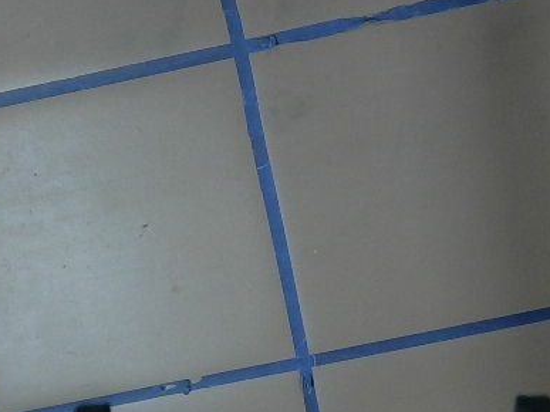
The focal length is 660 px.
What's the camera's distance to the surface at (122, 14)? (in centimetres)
44.4 centimetres.
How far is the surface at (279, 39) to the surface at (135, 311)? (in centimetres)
22.8 centimetres.
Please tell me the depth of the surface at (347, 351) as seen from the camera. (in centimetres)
51.5 centimetres.
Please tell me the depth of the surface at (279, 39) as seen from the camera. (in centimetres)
45.2 centimetres.
